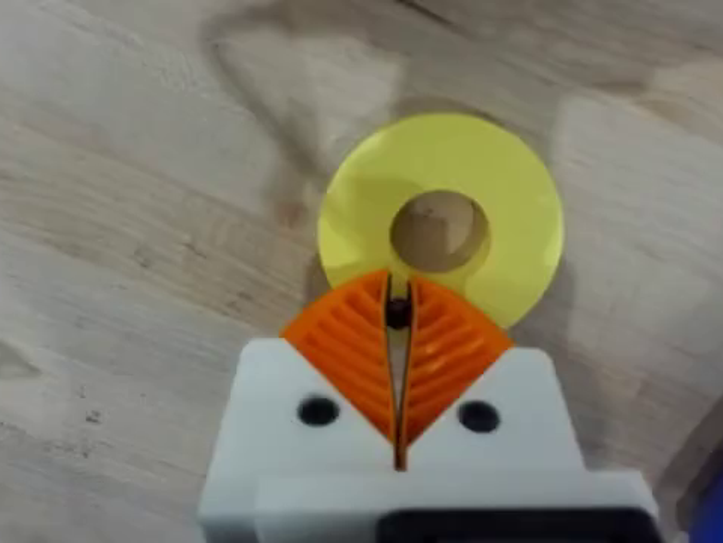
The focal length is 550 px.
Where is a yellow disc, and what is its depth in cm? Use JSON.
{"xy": [440, 151], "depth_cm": 19.2}
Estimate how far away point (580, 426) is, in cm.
24.5
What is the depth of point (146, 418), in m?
0.246
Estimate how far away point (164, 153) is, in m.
0.208
